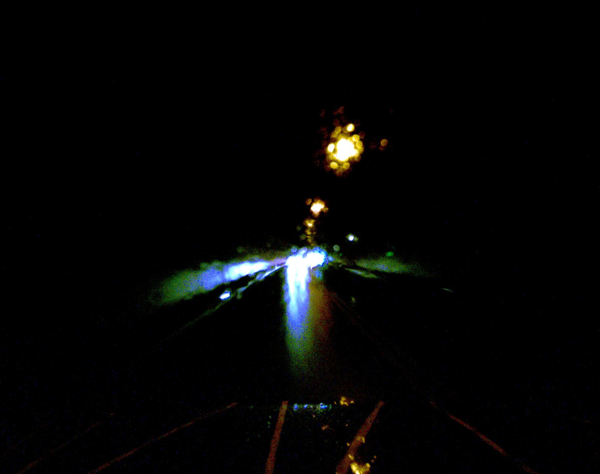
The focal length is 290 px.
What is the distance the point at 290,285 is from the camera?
15.6 m

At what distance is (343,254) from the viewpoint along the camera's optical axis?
137 feet

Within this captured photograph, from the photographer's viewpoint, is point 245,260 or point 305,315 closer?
point 305,315

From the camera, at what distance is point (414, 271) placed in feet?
51.8

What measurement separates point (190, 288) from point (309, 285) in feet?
23.7

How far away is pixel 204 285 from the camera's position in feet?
36.8

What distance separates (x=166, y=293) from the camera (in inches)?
311

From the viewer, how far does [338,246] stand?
49.1 metres

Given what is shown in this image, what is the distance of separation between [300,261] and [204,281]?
31871mm

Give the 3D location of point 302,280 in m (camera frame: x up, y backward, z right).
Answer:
(-2.80, -18.27, 0.19)

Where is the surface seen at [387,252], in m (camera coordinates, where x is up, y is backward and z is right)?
(-1.11, -20.85, 6.27)

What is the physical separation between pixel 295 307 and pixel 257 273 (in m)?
15.8

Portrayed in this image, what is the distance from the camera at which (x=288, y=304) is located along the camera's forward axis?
32.0 ft

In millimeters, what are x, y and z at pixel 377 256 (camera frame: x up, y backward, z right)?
(-1588, -23161, 6216)

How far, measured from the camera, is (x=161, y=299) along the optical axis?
7.47 meters

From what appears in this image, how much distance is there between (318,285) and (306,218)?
12446mm

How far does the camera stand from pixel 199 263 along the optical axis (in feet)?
37.0

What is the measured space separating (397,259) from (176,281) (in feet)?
46.4

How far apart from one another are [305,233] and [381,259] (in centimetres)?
2459
